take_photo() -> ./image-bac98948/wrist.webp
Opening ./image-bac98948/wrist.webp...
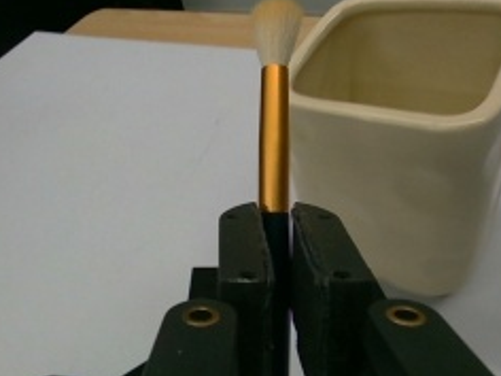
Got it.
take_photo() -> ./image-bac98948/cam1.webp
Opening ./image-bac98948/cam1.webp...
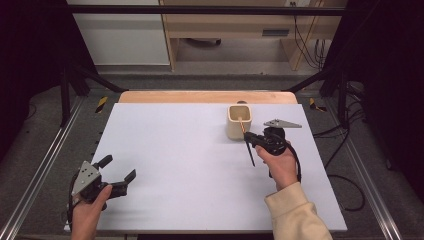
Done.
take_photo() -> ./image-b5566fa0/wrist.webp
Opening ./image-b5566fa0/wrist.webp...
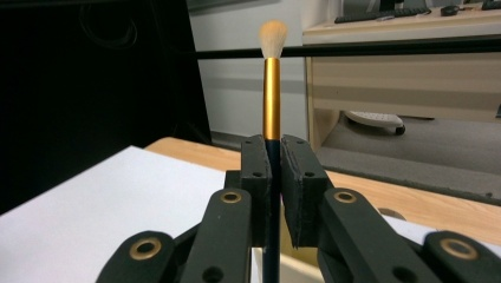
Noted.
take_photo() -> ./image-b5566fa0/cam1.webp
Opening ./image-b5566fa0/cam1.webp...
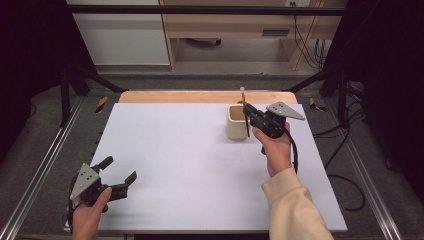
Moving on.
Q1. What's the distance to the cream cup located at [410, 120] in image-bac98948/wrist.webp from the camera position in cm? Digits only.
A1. 14.6

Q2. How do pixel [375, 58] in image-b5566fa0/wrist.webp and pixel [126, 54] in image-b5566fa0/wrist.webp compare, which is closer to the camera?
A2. pixel [375, 58] in image-b5566fa0/wrist.webp

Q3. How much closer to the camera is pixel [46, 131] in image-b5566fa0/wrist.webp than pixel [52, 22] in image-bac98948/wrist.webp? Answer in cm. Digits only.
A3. 30.1

